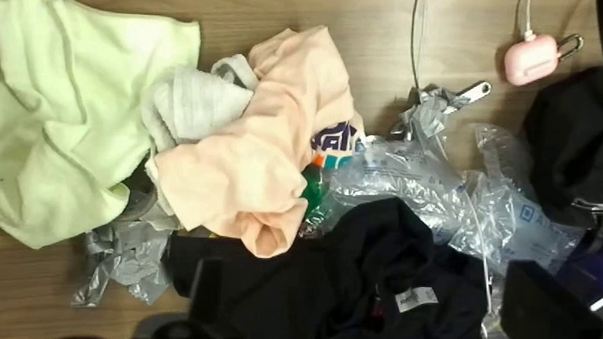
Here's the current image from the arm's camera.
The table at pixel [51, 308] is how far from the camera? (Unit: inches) 27.6 in, roughly.
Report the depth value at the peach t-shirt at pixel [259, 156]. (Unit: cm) Roughly 57.8 cm from the viewpoint.
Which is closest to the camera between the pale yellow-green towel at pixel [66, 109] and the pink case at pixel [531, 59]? The pale yellow-green towel is nearer.
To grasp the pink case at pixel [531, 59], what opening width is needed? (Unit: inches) Approximately 2.7 in.
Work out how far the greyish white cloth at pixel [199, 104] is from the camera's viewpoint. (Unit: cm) Estimated at 62.2 cm.
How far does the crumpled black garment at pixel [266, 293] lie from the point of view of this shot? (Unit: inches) Its depth is about 25.2 in.
